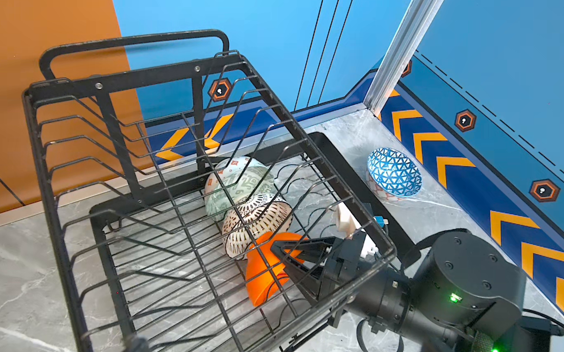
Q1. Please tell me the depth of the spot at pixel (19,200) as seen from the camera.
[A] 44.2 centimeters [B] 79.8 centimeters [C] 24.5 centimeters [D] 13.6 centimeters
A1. A

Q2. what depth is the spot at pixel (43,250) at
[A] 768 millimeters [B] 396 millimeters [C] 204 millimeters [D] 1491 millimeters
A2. B

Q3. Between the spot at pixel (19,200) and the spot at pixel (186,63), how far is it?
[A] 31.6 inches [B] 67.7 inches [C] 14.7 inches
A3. C

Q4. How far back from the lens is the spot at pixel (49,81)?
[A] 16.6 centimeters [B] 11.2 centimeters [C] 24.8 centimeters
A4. C

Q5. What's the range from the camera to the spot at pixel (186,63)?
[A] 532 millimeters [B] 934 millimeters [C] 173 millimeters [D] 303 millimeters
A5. D

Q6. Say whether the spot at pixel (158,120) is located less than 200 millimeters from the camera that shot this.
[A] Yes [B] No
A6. B

